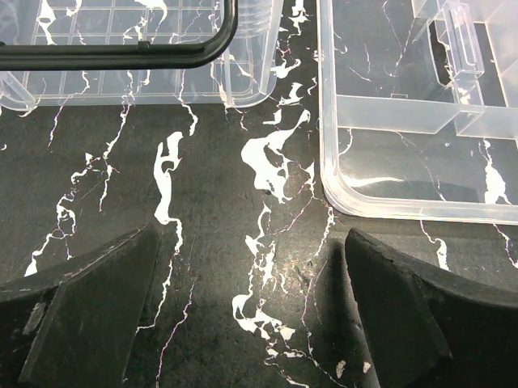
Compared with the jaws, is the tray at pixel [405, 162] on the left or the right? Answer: right
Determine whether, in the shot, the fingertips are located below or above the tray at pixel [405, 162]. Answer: below
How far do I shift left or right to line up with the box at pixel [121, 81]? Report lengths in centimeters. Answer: left by 7.6
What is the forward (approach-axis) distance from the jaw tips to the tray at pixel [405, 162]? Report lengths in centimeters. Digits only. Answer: 4.6
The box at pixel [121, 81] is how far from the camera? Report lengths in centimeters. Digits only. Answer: 18.5
